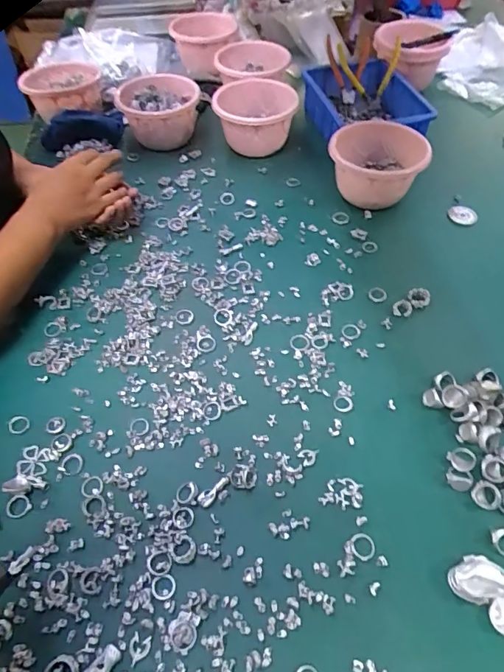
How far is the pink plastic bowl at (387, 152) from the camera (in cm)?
72.5
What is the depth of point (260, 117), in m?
0.771
